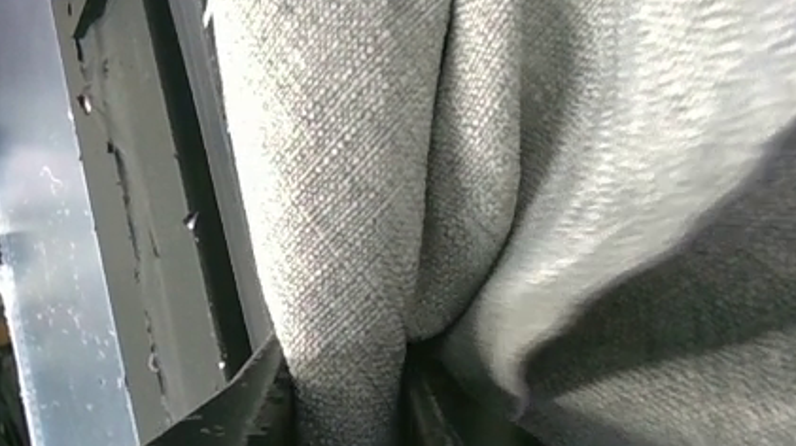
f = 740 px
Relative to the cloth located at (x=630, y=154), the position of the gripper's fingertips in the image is lower.
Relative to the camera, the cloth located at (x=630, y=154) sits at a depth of 10 centimetres.
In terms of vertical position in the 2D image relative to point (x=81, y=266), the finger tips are further down.
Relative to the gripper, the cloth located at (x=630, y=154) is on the right.
